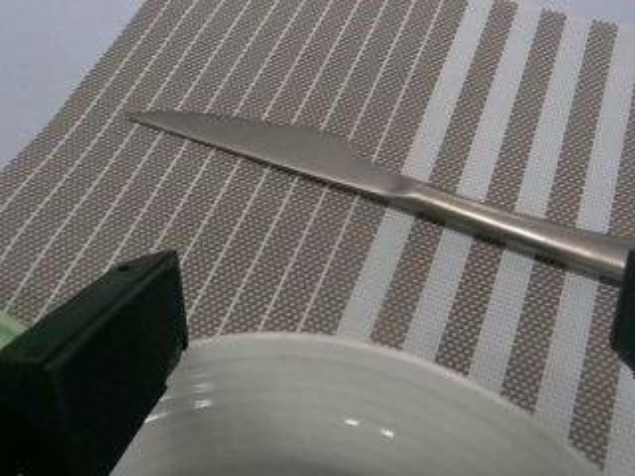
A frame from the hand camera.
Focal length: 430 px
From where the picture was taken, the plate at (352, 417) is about 109 millimeters away.
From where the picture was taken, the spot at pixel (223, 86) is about 195 millimeters away.
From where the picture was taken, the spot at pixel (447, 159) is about 166 millimeters away.
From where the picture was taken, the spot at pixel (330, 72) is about 191 millimeters away.
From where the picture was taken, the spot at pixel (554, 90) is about 173 millimeters away.
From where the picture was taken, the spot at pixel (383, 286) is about 150 millimeters away.
